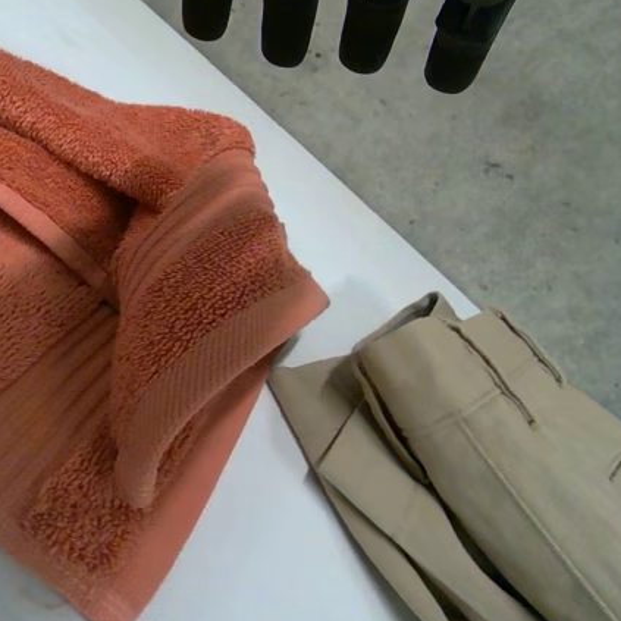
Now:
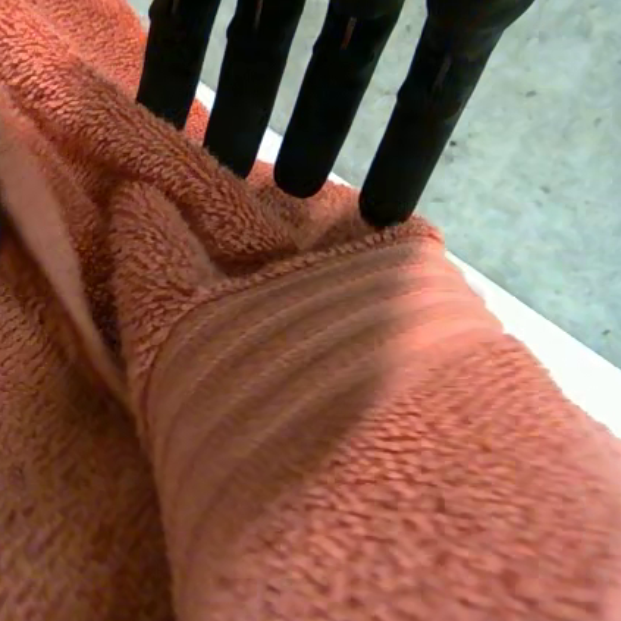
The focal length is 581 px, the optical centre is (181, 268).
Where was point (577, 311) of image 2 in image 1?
[394, 204]
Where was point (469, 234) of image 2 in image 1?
[321, 135]
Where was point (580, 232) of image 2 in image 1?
[403, 140]
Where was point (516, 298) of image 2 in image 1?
[351, 191]
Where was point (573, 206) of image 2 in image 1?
[400, 118]
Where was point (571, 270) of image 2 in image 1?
[394, 171]
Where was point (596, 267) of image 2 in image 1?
[411, 170]
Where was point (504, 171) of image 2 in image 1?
[353, 83]
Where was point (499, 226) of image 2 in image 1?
[345, 130]
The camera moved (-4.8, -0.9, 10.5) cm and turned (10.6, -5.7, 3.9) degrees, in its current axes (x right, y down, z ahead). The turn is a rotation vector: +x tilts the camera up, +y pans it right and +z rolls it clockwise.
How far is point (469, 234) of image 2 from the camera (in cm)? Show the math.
Match in image 1: (321, 135)
Lens distortion: small
With the camera's turn undone = (321, 135) rotated by (-10.6, 5.7, -3.9) degrees = (373, 231)
Shift in x = 373 - 469 = -96 px
Pixels from centre = 373 - 181 = 192 px
Depth = (focal length × move right - pixels from centre × move ahead) / shift = (581 × (-4.8) - 192 × 10.5) / (-96) = (-2788.8 - 2016) / (-96) = -4804.8 / (-96) = 50.1 cm
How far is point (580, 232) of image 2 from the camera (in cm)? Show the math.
Match in image 1: (403, 140)
Lens distortion: small
With the camera's turn undone = (403, 140) rotated by (-10.6, 5.7, -3.9) degrees = (459, 229)
Shift in x = 459 - 580 = -121 px
Pixels from centre = 459 - 181 = 278 px
Depth = (focal length × move right - pixels from centre × move ahead) / shift = (581 × (-4.8) - 278 × 10.5) / (-121) = (-2788.8 - 2919) / (-121) = -5707.8 / (-121) = 47.2 cm
